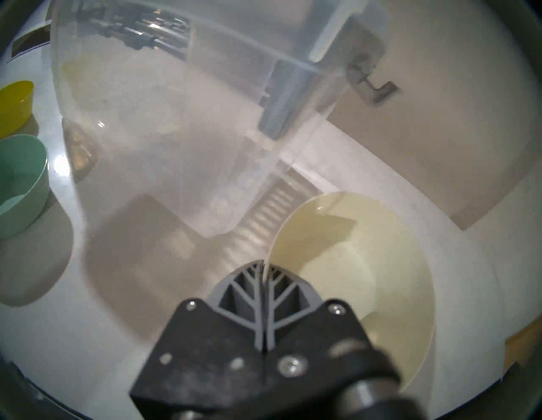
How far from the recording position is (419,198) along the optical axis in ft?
1.938

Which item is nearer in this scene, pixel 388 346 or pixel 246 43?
pixel 246 43

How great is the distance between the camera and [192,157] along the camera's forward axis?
159 millimetres

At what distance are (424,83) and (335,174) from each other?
0.621 m

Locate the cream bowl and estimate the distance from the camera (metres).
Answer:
[361,263], 0.196 metres

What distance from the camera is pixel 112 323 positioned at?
146mm

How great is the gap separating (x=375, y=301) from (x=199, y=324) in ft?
0.572

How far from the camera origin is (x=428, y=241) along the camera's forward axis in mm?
445

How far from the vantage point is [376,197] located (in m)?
0.465

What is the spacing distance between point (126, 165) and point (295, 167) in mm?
288

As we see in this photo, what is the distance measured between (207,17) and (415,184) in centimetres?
105.0

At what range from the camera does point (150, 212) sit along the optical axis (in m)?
0.224

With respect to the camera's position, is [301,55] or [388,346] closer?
[301,55]

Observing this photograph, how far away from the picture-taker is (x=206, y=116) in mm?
127

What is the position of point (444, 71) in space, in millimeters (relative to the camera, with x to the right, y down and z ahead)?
(650, -501, 592)

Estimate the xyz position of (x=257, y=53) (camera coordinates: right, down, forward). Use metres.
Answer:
(-0.005, -0.072, 0.090)

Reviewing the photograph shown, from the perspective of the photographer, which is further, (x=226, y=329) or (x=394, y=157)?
(x=394, y=157)

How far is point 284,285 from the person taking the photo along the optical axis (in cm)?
10.4
